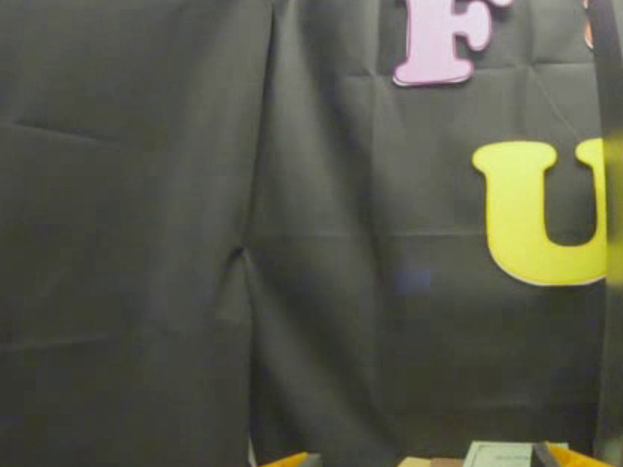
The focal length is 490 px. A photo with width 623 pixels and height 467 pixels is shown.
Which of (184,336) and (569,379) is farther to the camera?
(184,336)

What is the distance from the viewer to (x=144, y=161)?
895mm

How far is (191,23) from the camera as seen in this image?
3.270 ft

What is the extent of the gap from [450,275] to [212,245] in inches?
19.84

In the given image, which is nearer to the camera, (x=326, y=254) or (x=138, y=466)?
(x=138, y=466)

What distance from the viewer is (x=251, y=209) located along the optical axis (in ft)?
3.667

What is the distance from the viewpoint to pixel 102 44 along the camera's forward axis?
2.682 feet

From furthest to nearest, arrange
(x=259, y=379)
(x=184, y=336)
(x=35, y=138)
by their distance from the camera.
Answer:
(x=259, y=379) > (x=184, y=336) > (x=35, y=138)

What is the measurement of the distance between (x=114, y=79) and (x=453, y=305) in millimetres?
847

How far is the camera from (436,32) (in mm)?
1006

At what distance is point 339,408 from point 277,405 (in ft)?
0.509

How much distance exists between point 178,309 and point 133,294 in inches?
4.26

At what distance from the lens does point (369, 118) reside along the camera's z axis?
104.3 cm

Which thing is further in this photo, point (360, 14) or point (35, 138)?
point (360, 14)

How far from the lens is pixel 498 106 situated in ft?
3.043

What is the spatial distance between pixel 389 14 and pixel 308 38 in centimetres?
21.9

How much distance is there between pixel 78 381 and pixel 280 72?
908 mm

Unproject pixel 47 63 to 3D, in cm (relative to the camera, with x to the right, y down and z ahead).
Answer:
(-50.3, -33.2, 72.8)

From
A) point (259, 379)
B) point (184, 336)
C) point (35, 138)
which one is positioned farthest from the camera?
point (259, 379)

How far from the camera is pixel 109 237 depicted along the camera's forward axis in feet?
2.703

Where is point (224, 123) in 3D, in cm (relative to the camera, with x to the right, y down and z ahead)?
(-20.8, -28.4, 107.1)

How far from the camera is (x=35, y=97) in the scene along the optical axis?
2.339 feet

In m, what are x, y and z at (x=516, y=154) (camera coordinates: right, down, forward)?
(0.408, -0.183, 0.885)
